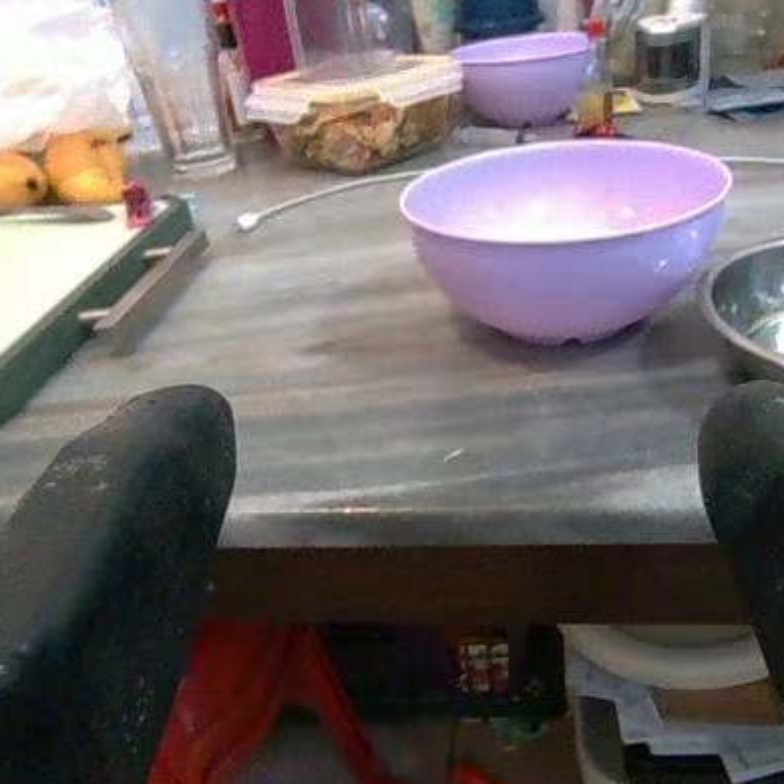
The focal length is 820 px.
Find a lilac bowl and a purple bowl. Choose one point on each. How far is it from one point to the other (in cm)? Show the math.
Lilac bowl: pixel (553, 264), depth: about 30.6 cm
Purple bowl: pixel (521, 77), depth: about 67.9 cm
Offset across the image: about 21.3 cm
Depth offset = 67.9 - 30.6 = 37.3 cm
Total distance = sqrt(offset across the image^2 + depth offset^2) = sqrt(21.3^2 + 37.3^2) = 43.0 cm
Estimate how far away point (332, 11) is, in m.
0.692
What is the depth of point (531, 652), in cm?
99.0
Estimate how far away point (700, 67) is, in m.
0.735
